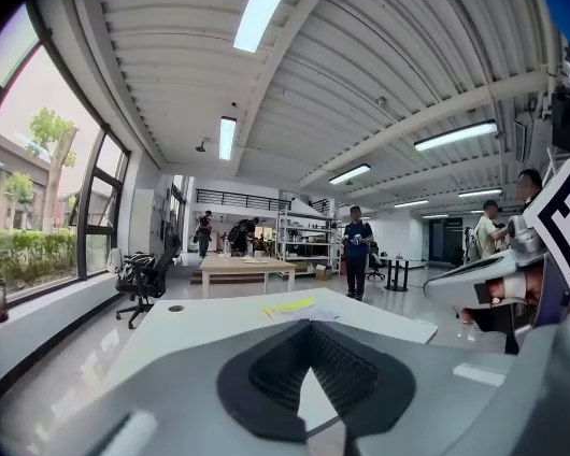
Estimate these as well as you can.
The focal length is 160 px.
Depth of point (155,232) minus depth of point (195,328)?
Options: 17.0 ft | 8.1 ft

8.1 ft

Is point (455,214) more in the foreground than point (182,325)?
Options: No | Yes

No

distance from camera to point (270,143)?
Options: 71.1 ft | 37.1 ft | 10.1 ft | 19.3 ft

10.1 ft

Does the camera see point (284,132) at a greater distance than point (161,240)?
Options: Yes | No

No

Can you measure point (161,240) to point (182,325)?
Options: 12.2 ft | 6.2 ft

12.2 ft

